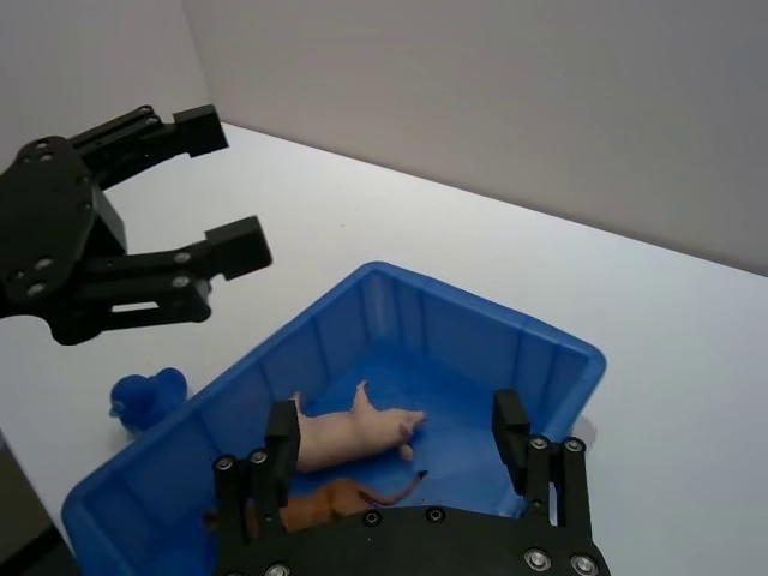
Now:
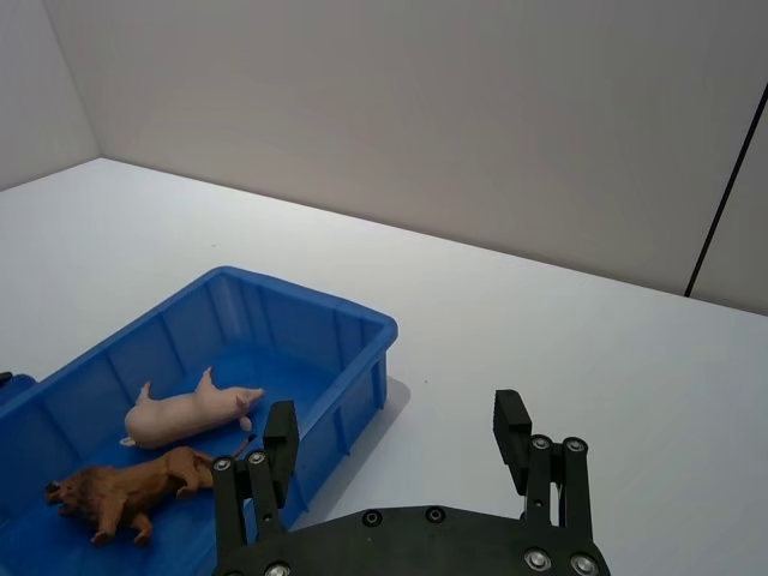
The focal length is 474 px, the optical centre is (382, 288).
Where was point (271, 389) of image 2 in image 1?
[433, 412]
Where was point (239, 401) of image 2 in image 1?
[402, 428]
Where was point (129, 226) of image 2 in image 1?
[252, 198]
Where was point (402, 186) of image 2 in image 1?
[563, 168]
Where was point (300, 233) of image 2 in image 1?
[436, 216]
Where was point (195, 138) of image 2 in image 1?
[318, 104]
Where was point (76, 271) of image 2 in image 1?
hidden
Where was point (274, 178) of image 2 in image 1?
[404, 150]
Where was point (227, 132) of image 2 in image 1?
[356, 98]
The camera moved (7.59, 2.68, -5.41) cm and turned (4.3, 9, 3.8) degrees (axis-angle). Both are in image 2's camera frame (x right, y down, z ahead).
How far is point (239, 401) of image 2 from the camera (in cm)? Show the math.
Match in image 1: (402, 428)
Lens distortion: small
Corrected for the turn = (402, 428) rotated by (-4.3, -9, -3.8) degrees = (338, 469)
Parallax in x = 338 - 239 = 99 px
Pixels from centre = 338 - 382 = -44 px
Depth = (focal length * move right - pixels from centre * move ahead) / parallax = (474 * 7.59 - (-44) * (-5.41)) / 99 = (3597.66 - 238.04) / 99 = 3359.62 / 99 = 33.9 cm
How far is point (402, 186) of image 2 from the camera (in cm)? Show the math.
Match in image 1: (563, 168)
Lens distortion: small
Corrected for the turn = (563, 168) rotated by (-4.3, -9, -3.8) degrees = (473, 201)
Parallax in x = 473 - 402 = 71 px
Pixels from centre = 473 - 382 = 91 px
Depth = (focal length * move right - pixels from centre * move ahead) / parallax = (474 * 7.59 - 91 * (-5.41)) / 71 = (3597.66 - (-492.31)) / 71 = 4089.97 / 71 = 57.6 cm
